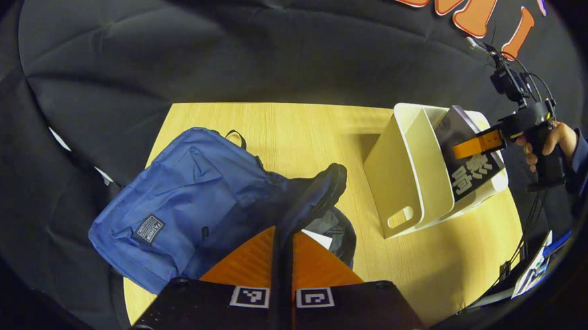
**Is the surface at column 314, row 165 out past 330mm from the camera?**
yes

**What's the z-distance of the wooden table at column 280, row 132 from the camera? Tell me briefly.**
530mm or so.

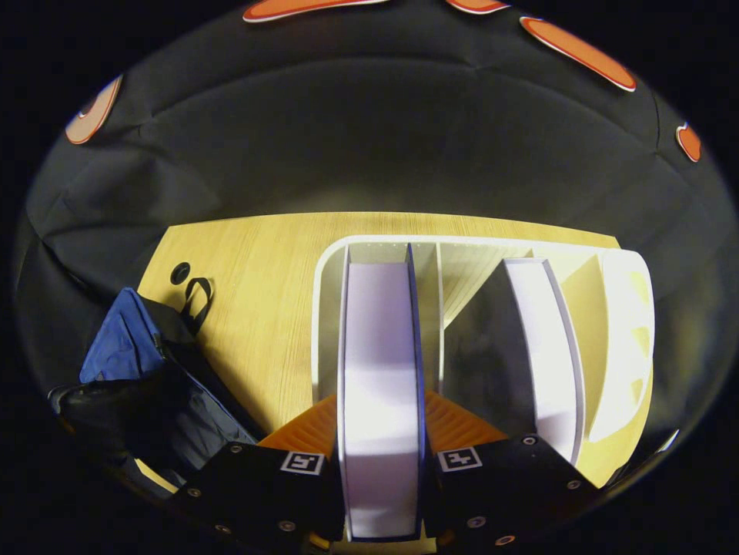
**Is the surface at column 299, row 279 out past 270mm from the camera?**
yes

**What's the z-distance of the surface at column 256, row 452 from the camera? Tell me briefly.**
61mm or so.

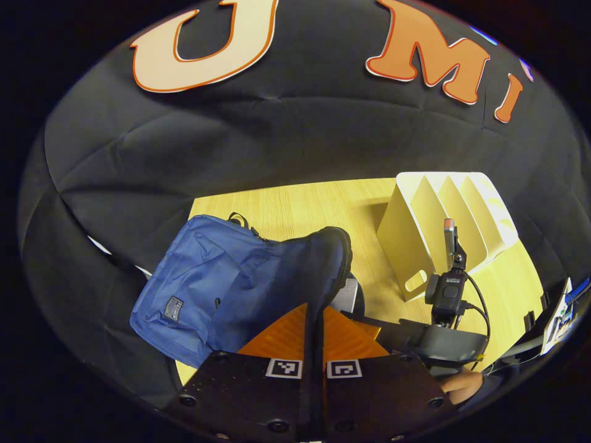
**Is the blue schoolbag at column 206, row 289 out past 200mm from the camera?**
yes

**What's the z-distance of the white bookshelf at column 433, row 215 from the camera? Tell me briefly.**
352mm or so.

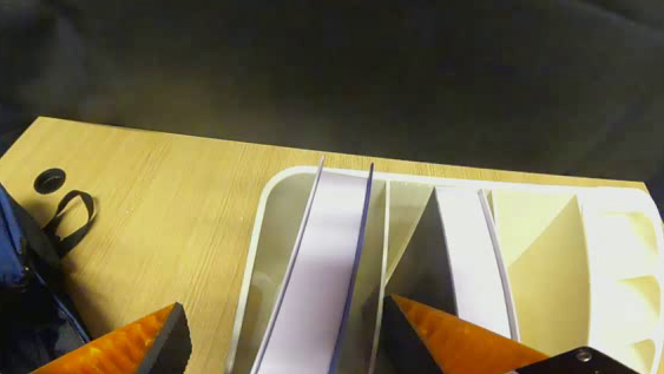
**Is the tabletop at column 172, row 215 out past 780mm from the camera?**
no

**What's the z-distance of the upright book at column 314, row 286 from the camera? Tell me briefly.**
159mm or so.

